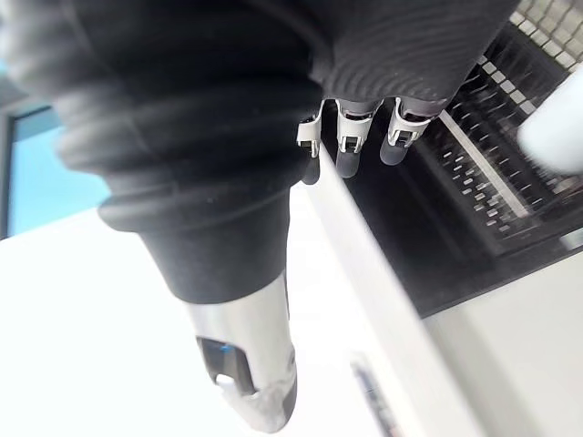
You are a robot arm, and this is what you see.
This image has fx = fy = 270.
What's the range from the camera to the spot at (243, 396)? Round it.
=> approximately 3 inches
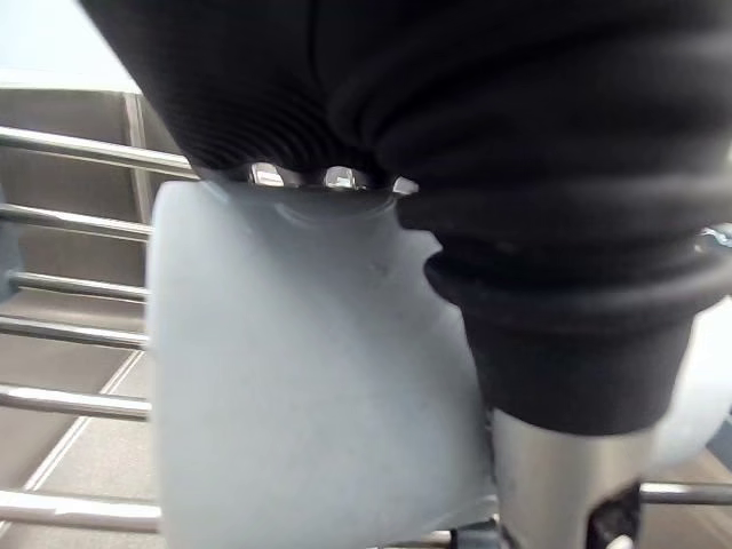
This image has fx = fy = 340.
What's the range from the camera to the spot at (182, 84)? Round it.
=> approximately 3 inches
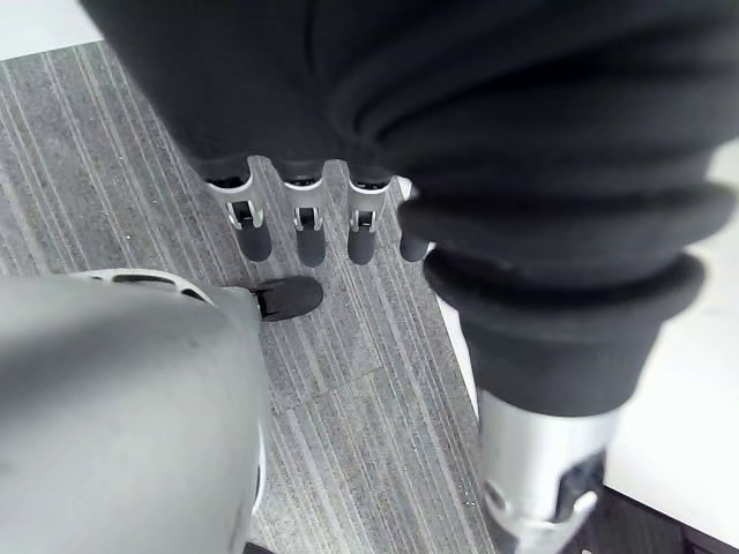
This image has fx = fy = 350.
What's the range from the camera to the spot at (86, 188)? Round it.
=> approximately 18 inches
